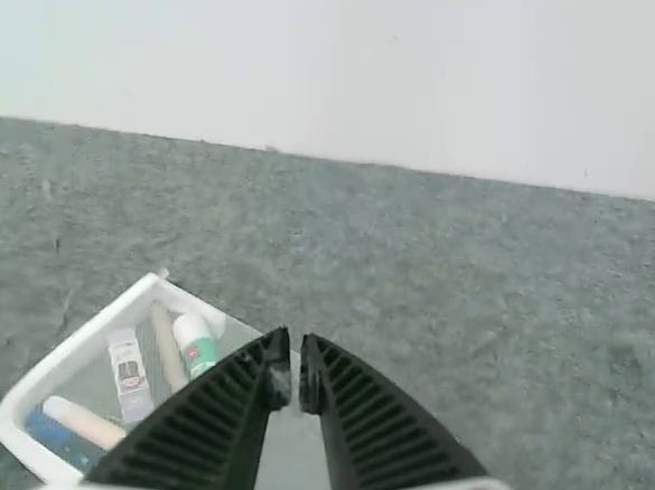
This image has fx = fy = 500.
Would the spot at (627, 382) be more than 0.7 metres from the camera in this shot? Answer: no
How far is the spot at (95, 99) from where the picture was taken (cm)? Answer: approximately 50.1 centimetres
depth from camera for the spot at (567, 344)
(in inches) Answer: approximately 13.9 inches
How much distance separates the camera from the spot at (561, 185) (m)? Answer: approximately 0.498 metres
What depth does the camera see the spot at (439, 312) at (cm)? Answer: approximately 36.2 centimetres
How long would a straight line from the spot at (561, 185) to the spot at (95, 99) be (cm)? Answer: approximately 46.8 centimetres
